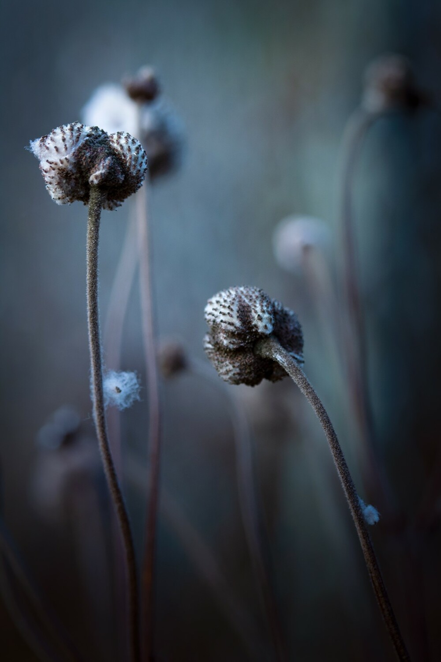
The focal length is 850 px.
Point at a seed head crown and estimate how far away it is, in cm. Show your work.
Location: (89, 164)
Edge pixels: (31, 151), (145, 171)
Size in the image = sqrt((145 - 31)^2 + (171 - 151)^2) = 116 px
Real size: about 1.5 cm
Depth = focal length * real size / size in the image = 850 * 1.5 / 116 = 11.0 cm
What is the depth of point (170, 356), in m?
0.158
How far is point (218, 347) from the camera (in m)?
0.118
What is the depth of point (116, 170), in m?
0.110
